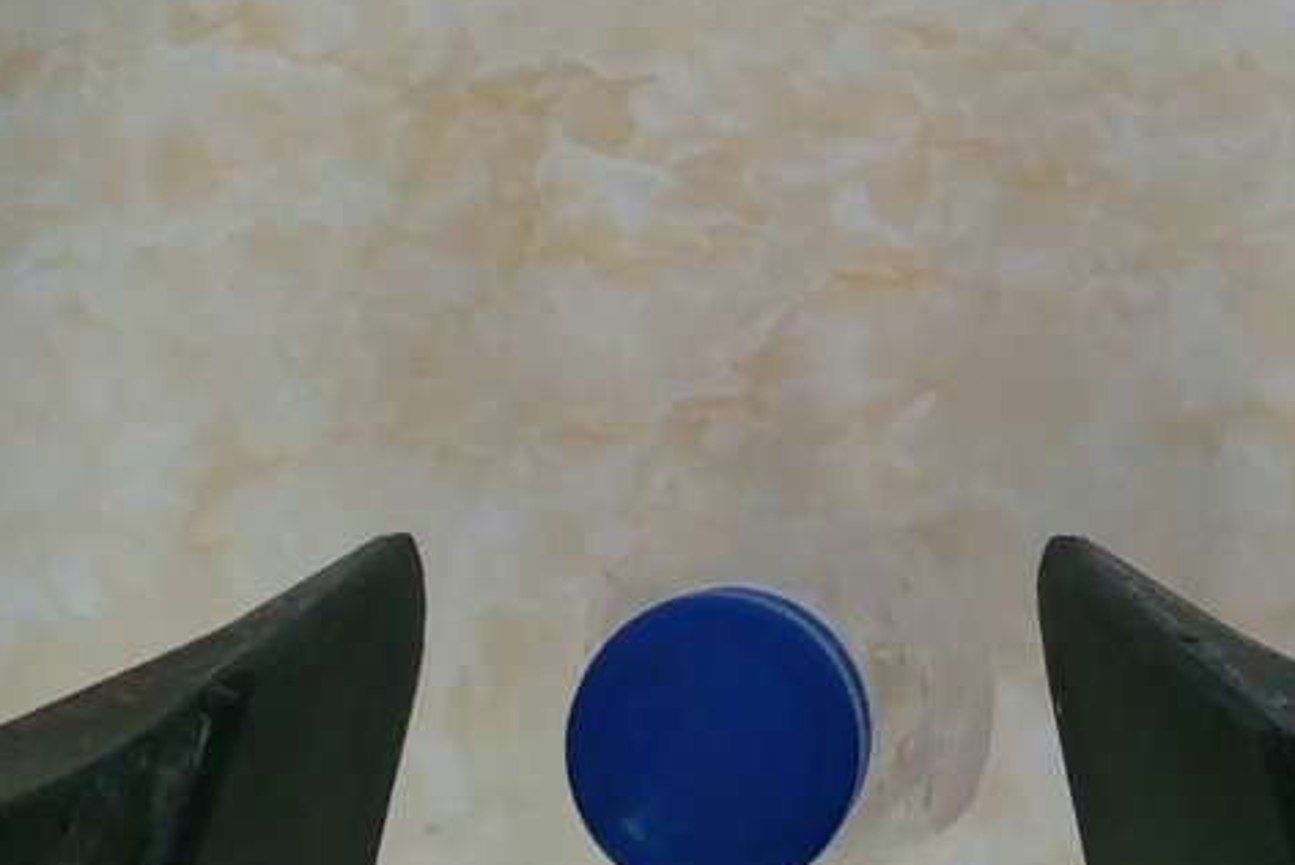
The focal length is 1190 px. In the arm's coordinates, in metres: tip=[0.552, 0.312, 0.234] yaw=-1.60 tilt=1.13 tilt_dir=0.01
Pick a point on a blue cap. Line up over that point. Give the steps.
Blue cap: pixel (722, 720)
Going straight down, the gripper lands at: (800, 634)
Offset right in the picture ≈ 0.003 m
Offset up in the picture ≈ -0.020 m
Picture right, in the arm's axes = (cos(yaw), sin(yaw)) = (cos(-1.60), sin(-1.60)) = (-0.029, -1.000)
Picture up, in the arm's axes = (-sin(yaw), cos(yaw)) = (1.000, -0.029)
Move = offset right · picture right + offset up · picture up = 0.003 · (-0.029, -1.000) + (-0.020) · (1.000, -0.029) = (-0.020, -0.002) m
New position = tip + move = (0.552, 0.312) + (-0.020, -0.002) = (0.532, 0.310) m
Distance to move = √((-0.020)² + (-0.002)²) = 0.02010 m
Lined up to begin with (within 0.02 m)? 0.02010 ≥ 0.02, so no
